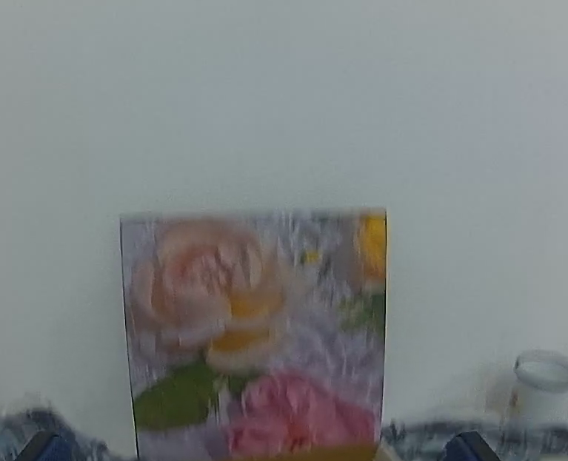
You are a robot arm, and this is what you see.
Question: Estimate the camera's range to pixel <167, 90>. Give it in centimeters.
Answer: The camera is 48.1 centimeters from pixel <167, 90>.

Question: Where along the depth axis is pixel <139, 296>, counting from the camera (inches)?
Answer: Roughly 18.8 inches.

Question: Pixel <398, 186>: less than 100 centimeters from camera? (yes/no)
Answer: Yes

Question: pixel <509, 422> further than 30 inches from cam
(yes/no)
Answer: No

